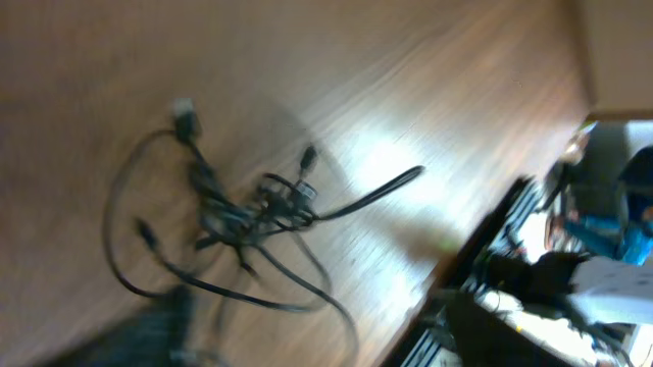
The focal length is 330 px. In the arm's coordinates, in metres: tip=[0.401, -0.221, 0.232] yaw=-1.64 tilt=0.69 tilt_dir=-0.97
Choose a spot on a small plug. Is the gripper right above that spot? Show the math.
Small plug: pixel (187, 121)
Going straight down, the gripper lands at: (182, 209)
Offset right in the picture ≈ 0.004 m
Offset up in the picture ≈ 0.077 m
Picture right, in the arm's axes = (cos(yaw), sin(yaw)) = (cos(-1.64), sin(-1.64)) = (-0.069, -0.998)
Picture up, in the arm's axes = (-sin(yaw), cos(yaw)) = (0.998, -0.069)
Move = offset right * picture right + offset up * picture up = 0.004 * (-0.069, -0.998) + 0.077 * (0.998, -0.069) = (0.077, -0.009) m
Goal = tip + move = (0.401, -0.221) + (0.077, -0.009) = (0.478, -0.230) m
Length of the move = sqrt(0.077^2 + (-0.009)^2) = 0.078 m
Lined up (within 0.02 m)? 0.078 >= 0.02, so no
